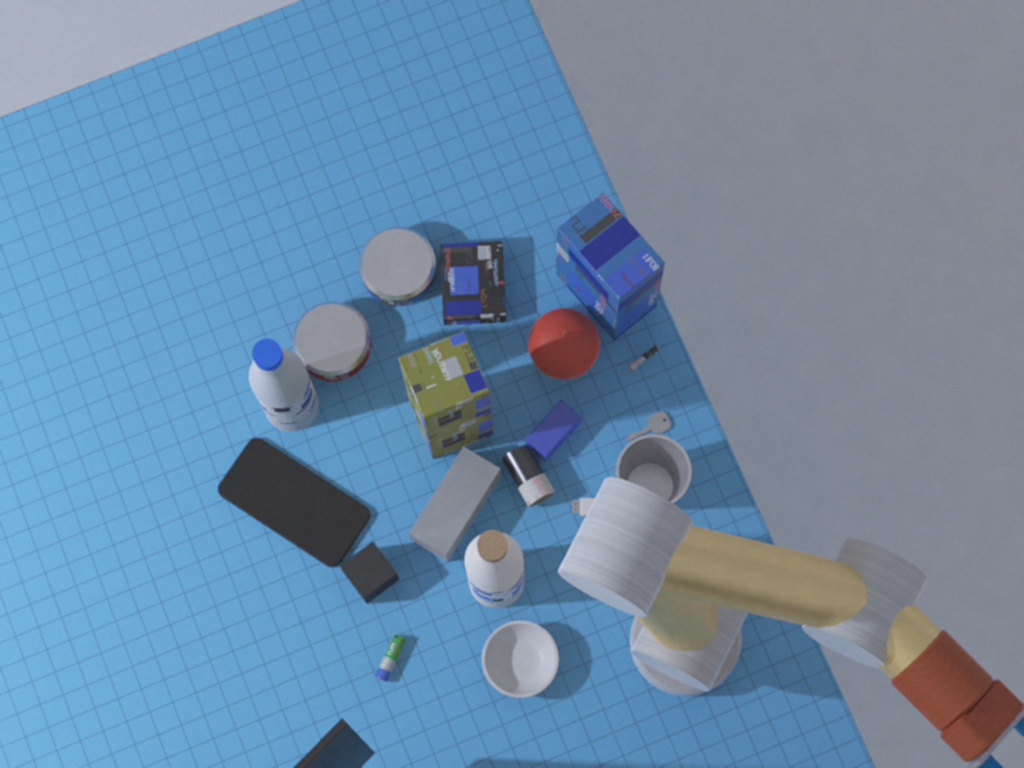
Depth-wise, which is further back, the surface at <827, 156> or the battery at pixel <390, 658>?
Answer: surface at <827, 156>
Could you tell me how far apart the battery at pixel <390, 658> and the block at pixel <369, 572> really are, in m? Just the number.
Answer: 0.10
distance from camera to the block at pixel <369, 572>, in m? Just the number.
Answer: 2.35
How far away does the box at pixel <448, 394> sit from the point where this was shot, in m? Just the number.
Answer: 2.23
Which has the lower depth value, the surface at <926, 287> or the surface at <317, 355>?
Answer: surface at <317, 355>
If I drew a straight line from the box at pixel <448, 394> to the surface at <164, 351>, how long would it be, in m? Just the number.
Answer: 0.40
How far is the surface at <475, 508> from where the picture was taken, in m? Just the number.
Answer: 2.37
